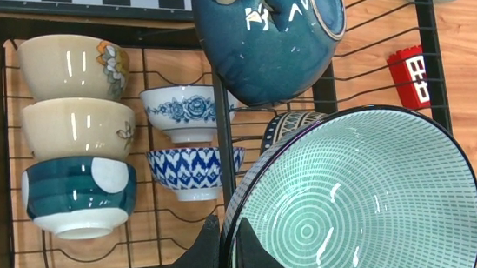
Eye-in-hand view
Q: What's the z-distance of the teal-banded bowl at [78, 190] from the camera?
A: around 14 in
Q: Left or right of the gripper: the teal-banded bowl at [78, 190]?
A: left
